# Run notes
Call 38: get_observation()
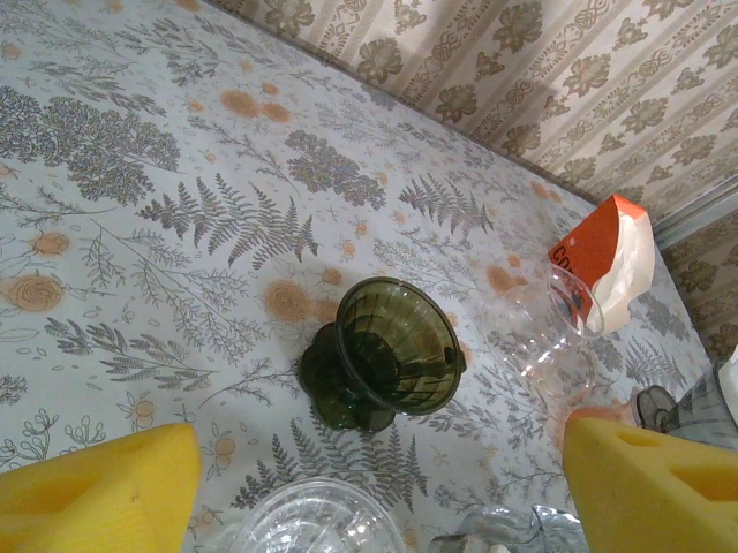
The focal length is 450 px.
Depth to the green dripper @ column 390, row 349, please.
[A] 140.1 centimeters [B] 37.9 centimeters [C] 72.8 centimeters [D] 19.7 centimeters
B
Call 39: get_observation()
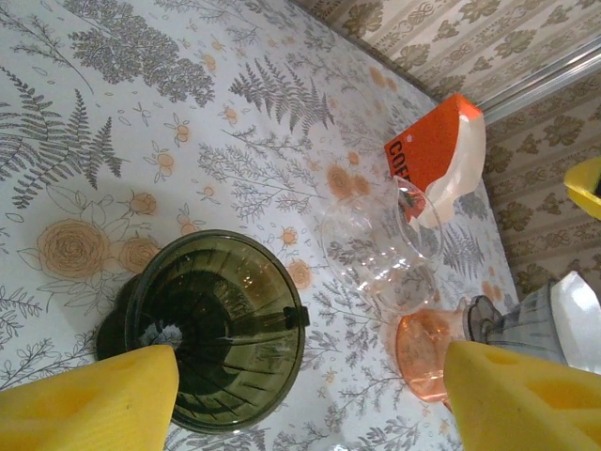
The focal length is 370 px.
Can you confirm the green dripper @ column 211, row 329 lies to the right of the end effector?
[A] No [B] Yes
A
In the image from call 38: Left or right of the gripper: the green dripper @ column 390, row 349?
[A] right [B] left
A
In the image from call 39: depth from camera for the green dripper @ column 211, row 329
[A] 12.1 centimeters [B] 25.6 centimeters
B
